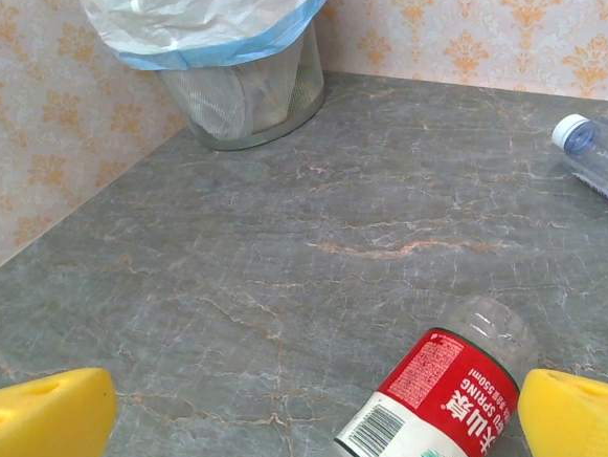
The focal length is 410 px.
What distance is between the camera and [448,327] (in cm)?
24.4

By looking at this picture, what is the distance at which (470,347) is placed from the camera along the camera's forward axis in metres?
0.229

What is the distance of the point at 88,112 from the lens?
24.88 inches

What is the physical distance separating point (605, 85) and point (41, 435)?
55.1cm

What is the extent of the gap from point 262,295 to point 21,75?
18.43 inches

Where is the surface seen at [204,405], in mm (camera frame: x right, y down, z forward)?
(-77, 136, 315)

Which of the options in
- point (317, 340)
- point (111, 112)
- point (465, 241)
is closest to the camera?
point (317, 340)

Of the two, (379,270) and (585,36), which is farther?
(585,36)

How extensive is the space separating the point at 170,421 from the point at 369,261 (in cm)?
20.8

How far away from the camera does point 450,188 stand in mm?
404

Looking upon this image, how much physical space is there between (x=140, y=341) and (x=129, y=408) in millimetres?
63

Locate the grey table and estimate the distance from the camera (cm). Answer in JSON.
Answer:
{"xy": [291, 227], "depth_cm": 42.9}

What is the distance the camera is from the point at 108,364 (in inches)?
14.55

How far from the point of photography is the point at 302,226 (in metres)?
0.425

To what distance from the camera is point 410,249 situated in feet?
1.197

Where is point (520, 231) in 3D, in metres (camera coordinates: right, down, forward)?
(0.187, 0.002, 0.345)

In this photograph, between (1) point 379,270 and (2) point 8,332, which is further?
(2) point 8,332

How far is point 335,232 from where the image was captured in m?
0.406
